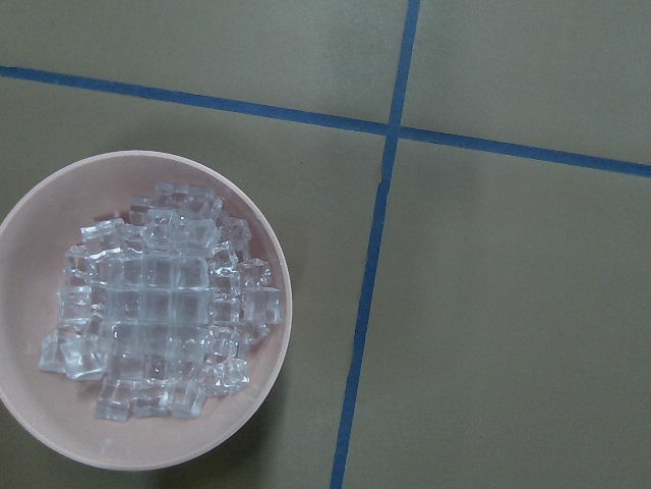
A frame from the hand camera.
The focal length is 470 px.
> please estimate depth for the point at (92,457)
[mm] Reply in plain English.
The depth is 296 mm.
> please estimate depth for the point at (347,237)
[mm] Reply in plain English.
The depth is 395 mm.
> please estimate depth for the point at (407,349)
[mm] Reply in plain English.
The depth is 391 mm.
> please estimate depth for the point at (161,458)
[mm] Reply in plain English.
The depth is 300 mm.
> please estimate depth for the point at (305,188)
[mm] Reply in plain English.
The depth is 397 mm.
> please estimate depth for the point at (413,344)
[mm] Reply in plain English.
The depth is 391 mm.
